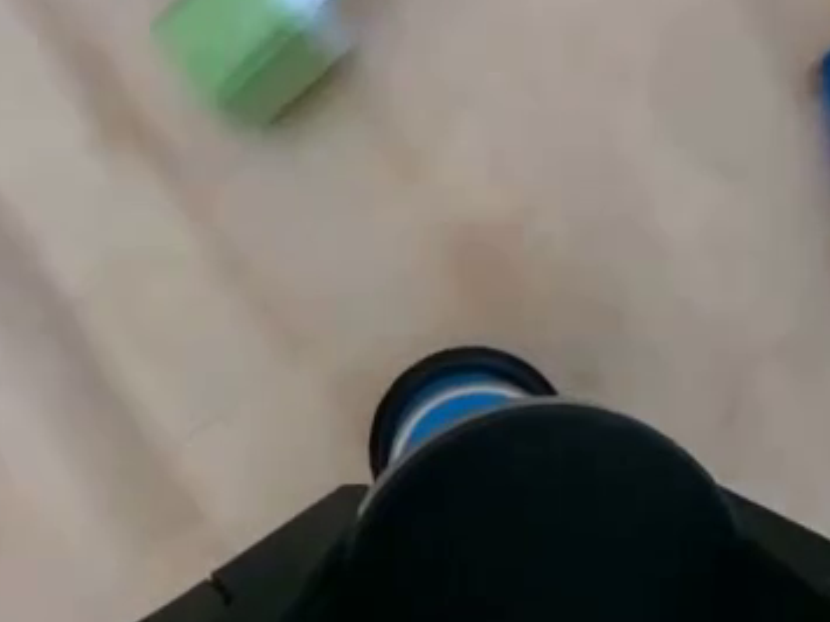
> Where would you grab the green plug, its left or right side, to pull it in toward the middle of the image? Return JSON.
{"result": "right"}
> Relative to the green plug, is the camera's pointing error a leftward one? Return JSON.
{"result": "no"}
